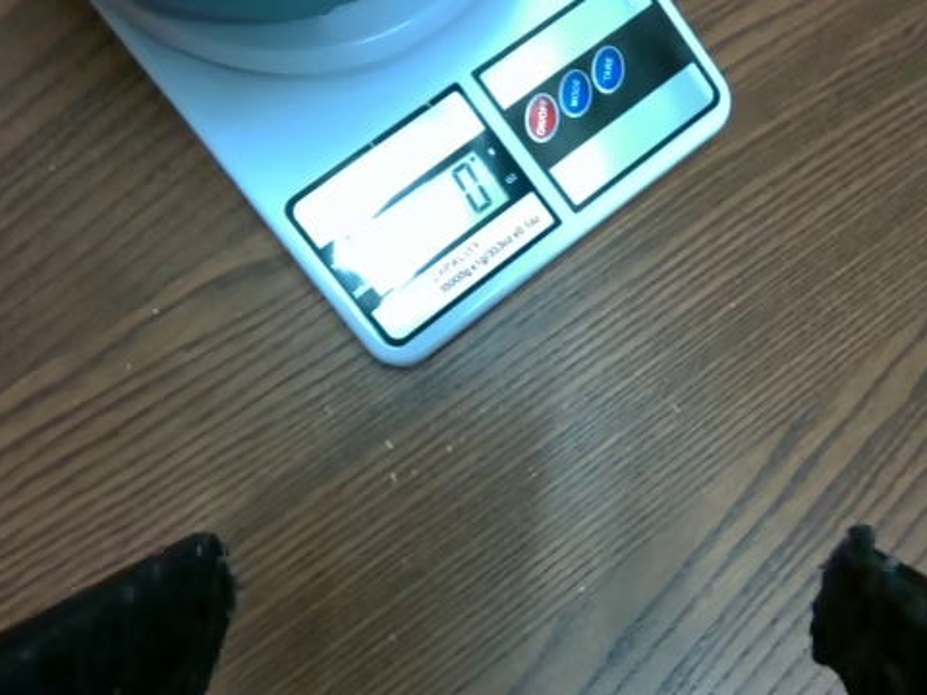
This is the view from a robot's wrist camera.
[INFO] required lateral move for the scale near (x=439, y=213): Left.
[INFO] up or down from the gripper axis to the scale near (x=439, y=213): Up.
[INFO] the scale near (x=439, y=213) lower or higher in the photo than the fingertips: Higher.
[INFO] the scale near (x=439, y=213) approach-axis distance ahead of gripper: 125 mm.
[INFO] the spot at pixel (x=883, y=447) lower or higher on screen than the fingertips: Higher.
